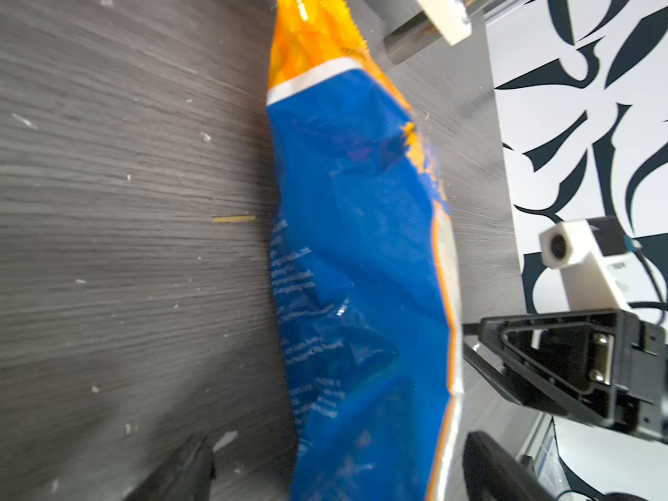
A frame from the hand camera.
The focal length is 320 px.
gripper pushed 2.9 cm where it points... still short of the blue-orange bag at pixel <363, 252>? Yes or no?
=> yes
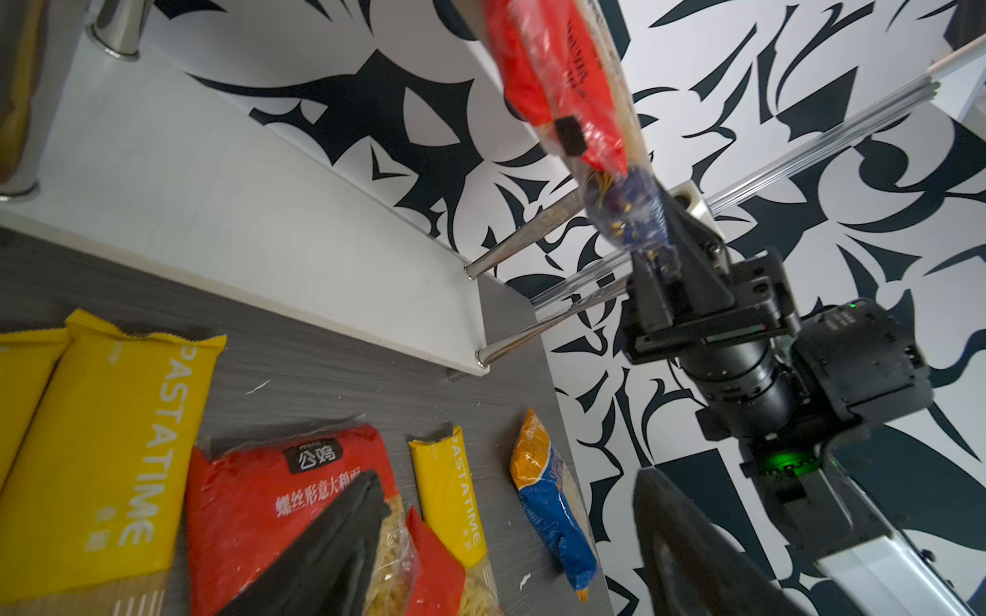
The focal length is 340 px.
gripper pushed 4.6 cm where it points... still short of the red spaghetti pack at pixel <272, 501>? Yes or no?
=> yes
